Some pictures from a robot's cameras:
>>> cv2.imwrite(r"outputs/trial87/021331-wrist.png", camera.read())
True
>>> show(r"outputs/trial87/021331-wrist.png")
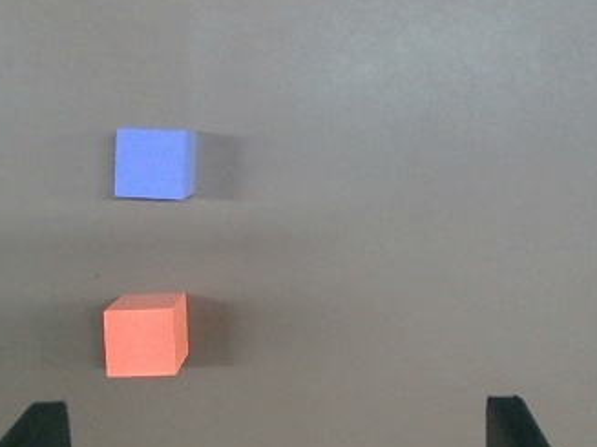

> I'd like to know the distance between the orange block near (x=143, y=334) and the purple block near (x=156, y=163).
About 15.3 centimeters
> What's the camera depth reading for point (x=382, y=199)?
About 67.7 centimeters
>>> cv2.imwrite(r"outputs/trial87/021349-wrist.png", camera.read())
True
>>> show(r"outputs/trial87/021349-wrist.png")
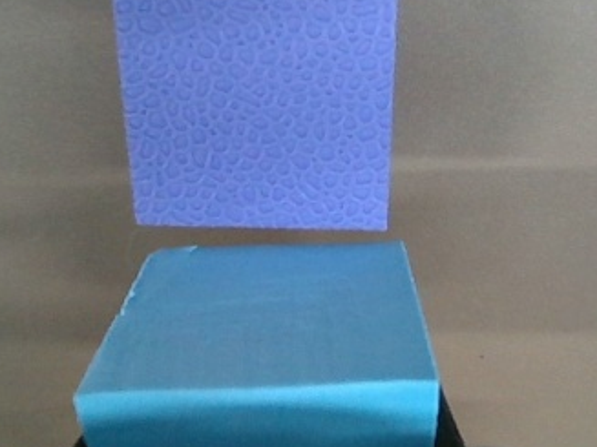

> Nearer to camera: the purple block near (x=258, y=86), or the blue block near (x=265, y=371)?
The blue block
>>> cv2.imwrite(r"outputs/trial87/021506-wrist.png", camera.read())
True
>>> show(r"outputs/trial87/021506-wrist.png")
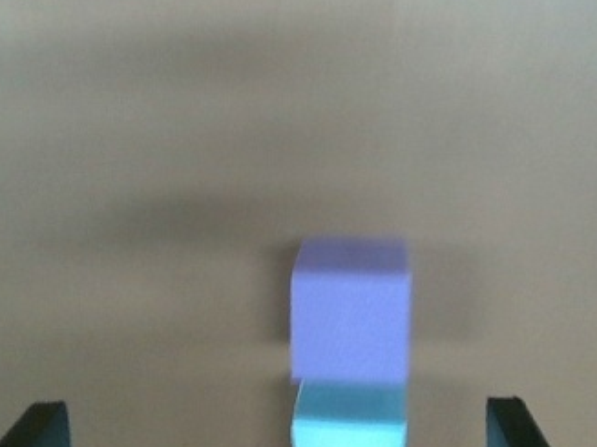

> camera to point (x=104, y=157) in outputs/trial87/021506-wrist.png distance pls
About 42.4 centimeters
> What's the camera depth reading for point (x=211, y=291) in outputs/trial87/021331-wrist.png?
About 69.8 centimeters
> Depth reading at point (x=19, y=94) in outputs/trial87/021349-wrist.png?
About 22.9 centimeters
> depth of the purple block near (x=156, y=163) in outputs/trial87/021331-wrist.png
About 62.2 centimeters
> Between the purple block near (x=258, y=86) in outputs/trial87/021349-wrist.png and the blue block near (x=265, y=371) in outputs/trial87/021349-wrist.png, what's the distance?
About 6.8 centimeters
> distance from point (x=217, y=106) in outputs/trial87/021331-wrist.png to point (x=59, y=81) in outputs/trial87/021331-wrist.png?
About 15.4 centimeters
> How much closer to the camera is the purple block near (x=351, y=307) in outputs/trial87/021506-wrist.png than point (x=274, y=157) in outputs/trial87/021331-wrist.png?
30.3 centimeters
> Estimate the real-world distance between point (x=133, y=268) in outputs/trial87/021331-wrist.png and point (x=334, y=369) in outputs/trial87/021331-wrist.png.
About 21.8 centimeters
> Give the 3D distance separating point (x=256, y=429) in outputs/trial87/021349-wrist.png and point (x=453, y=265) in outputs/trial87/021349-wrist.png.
About 13.9 centimeters
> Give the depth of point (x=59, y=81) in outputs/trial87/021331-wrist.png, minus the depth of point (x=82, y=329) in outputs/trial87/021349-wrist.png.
40.0 centimeters
